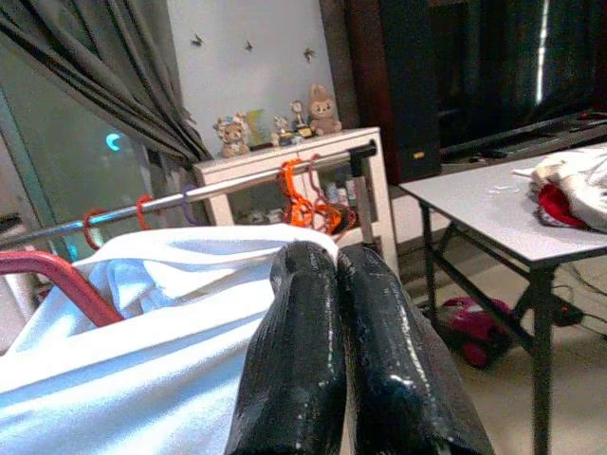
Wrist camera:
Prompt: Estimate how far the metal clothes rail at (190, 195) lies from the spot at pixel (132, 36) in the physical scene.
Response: 873mm

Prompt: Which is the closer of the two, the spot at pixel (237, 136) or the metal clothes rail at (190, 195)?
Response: The metal clothes rail at (190, 195)

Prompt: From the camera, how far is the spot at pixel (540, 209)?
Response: 719mm

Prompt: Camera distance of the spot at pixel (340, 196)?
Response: 1348mm

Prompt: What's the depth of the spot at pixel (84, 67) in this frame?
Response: 1180mm

